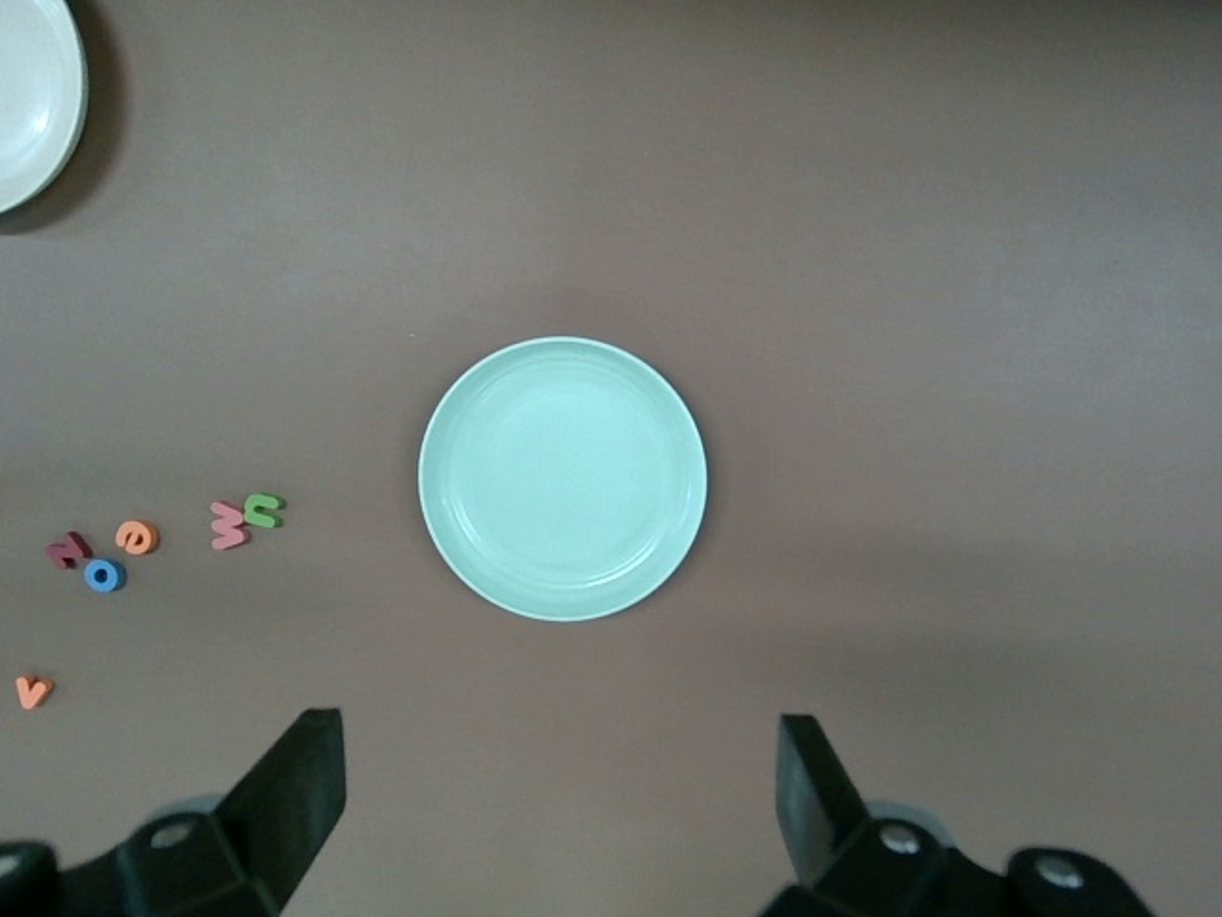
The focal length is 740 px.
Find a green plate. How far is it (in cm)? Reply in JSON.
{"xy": [562, 457], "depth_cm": 52.7}
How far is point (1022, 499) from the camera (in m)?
0.523
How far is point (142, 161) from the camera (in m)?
0.513
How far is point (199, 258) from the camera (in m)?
0.521
